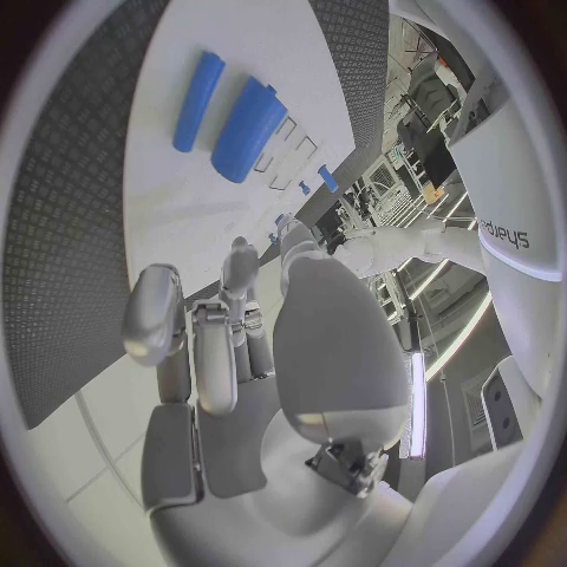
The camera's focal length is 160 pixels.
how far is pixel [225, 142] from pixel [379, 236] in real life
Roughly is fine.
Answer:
About 427mm apart.
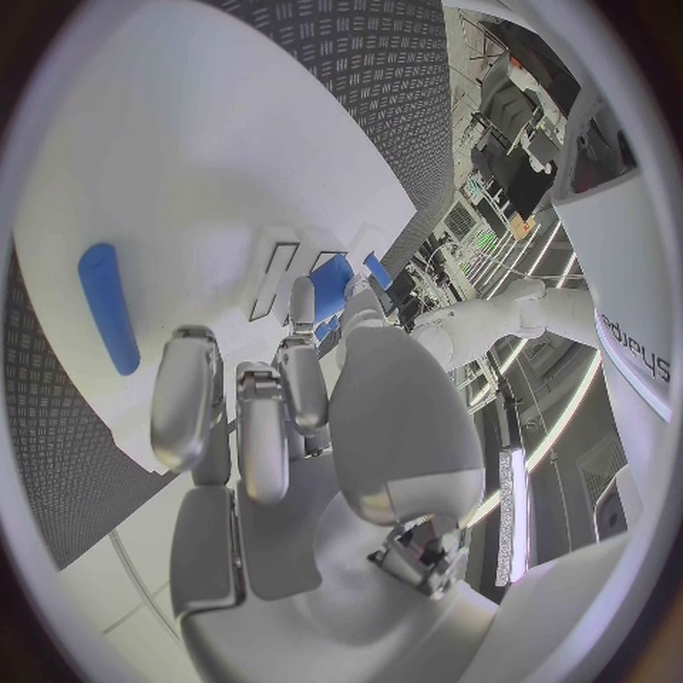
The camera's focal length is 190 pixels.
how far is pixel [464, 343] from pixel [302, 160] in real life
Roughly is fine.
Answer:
About 377mm apart.
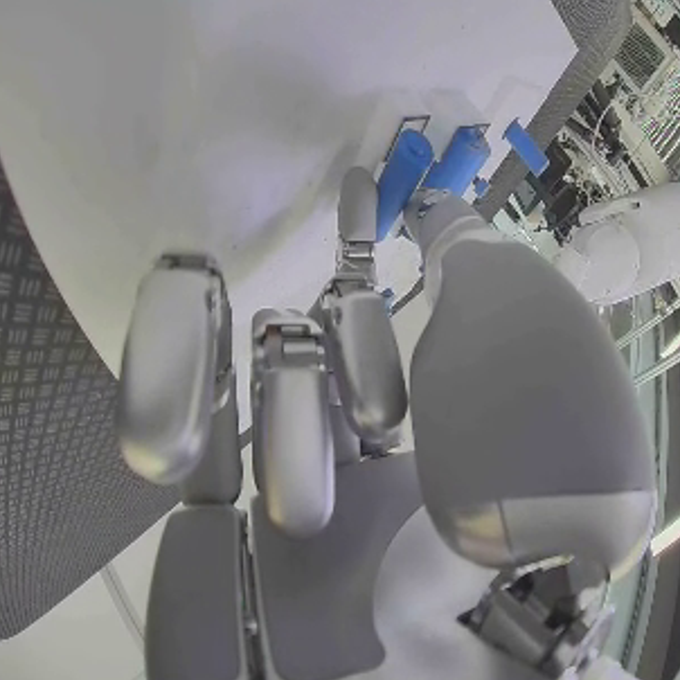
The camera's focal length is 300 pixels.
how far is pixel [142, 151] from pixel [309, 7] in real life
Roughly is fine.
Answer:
About 55mm apart.
